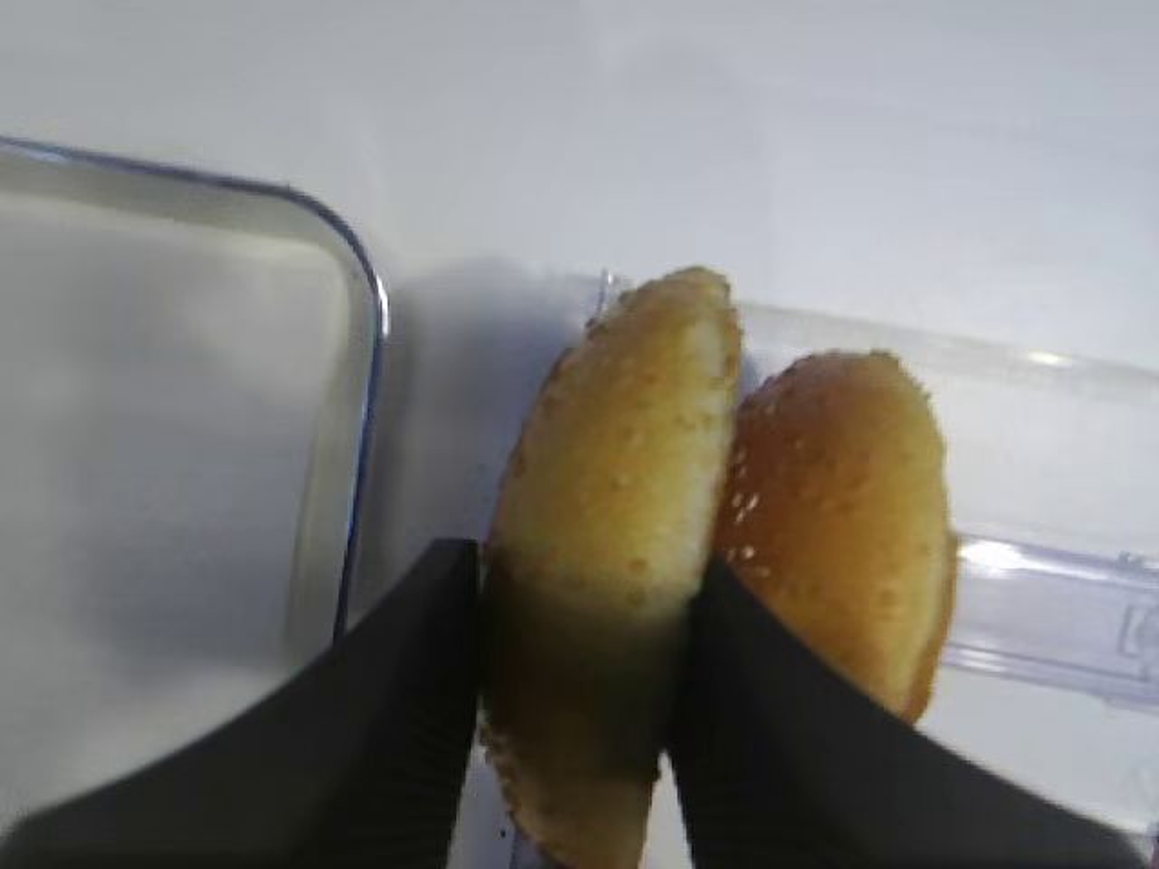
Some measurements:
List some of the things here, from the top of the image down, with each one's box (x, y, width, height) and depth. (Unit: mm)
1. white tray: [0, 139, 386, 685]; 236 mm
2. clear plastic container: [739, 304, 420, 400]; 232 mm

